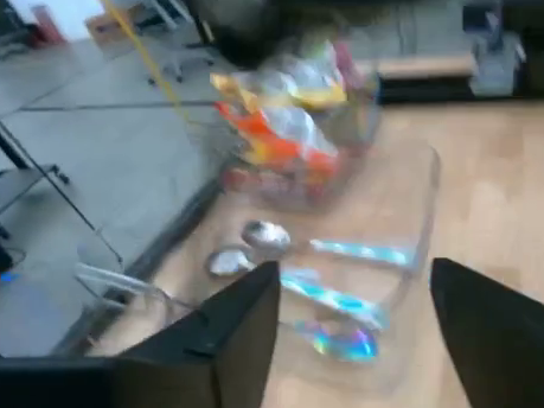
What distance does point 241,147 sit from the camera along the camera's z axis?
40.7cm

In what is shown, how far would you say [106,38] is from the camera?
18.974 feet

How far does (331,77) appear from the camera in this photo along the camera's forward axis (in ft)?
1.490

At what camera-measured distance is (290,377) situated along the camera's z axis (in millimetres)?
289

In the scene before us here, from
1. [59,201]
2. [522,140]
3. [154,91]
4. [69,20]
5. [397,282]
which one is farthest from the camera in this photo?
[69,20]

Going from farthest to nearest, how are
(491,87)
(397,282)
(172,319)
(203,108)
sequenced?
(203,108)
(491,87)
(172,319)
(397,282)

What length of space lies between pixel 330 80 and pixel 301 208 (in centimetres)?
15.9

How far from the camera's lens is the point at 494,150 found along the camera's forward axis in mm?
413

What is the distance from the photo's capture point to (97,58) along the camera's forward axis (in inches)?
211.60

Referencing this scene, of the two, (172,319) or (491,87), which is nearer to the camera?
(172,319)

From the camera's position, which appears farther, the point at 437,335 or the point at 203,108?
the point at 203,108

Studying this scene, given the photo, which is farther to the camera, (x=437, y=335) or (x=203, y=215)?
(x=203, y=215)

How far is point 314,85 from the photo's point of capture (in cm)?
43.8

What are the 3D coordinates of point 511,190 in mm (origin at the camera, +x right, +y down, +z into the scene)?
(240, -14, 359)

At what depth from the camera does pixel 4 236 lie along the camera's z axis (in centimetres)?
244.7

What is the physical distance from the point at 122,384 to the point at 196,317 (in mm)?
34

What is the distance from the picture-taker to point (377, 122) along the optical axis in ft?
1.709

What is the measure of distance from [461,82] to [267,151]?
12.91 inches

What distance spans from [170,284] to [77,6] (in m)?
6.147

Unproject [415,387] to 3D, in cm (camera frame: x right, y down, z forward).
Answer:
(9.8, 12.6, 25.2)

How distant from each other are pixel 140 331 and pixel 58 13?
244.66 inches

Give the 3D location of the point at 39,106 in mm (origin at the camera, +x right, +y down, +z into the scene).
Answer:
(-2464, -1047, 4392)

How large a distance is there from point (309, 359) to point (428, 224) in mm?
172
